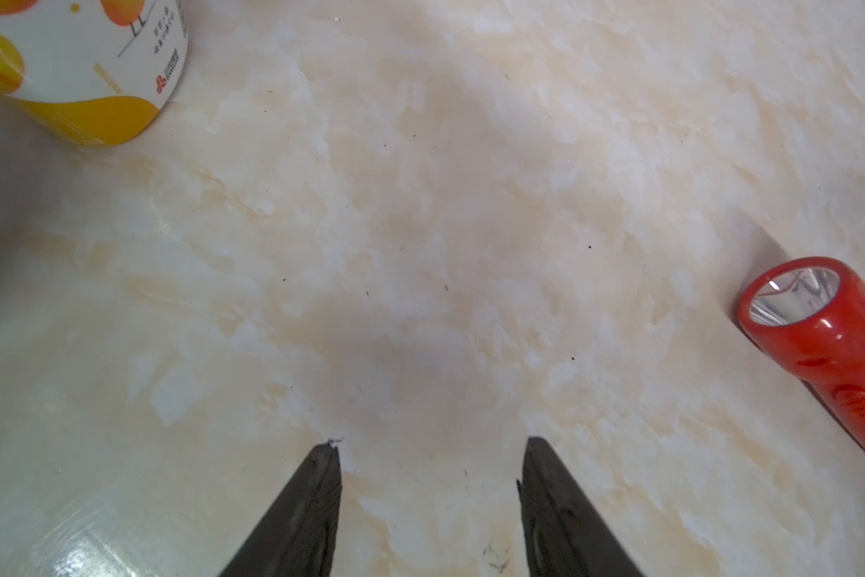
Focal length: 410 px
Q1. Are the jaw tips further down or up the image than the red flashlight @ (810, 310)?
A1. down

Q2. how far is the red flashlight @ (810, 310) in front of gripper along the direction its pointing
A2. roughly 76 mm

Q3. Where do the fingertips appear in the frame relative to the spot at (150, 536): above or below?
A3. above

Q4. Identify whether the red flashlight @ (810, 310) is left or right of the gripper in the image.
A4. right

